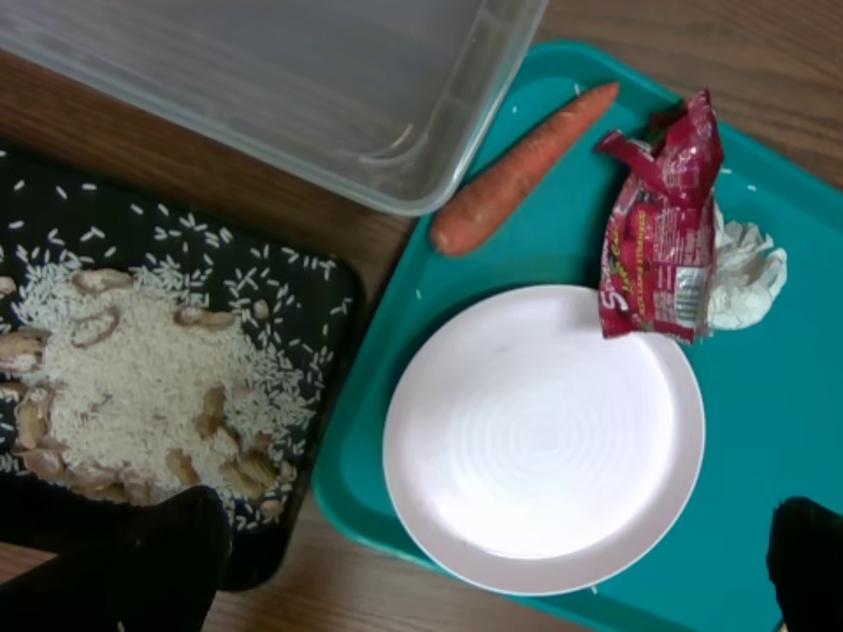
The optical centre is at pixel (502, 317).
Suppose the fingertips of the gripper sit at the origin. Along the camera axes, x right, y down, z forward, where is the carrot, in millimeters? (-6, -93, 197)
